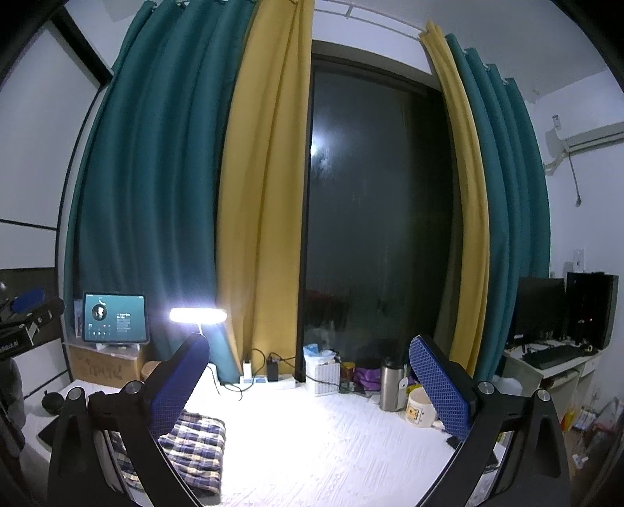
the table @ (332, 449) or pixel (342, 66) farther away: pixel (342, 66)
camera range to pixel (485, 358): 77 centimeters
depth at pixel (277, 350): 81 centimeters
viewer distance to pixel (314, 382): 73 centimeters
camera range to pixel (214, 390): 67 centimeters
